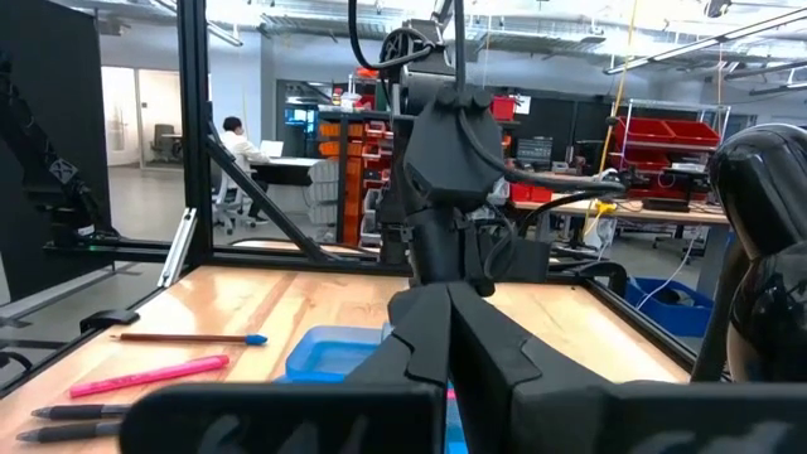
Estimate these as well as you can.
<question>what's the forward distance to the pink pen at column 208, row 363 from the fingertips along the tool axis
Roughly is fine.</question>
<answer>Still 26 centimeters.</answer>
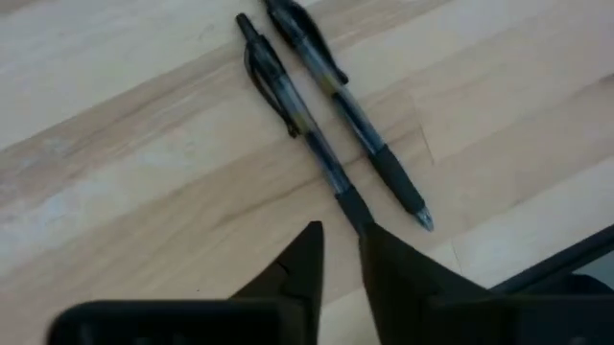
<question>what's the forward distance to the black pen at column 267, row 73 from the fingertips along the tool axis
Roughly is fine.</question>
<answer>Still 5 centimeters.</answer>
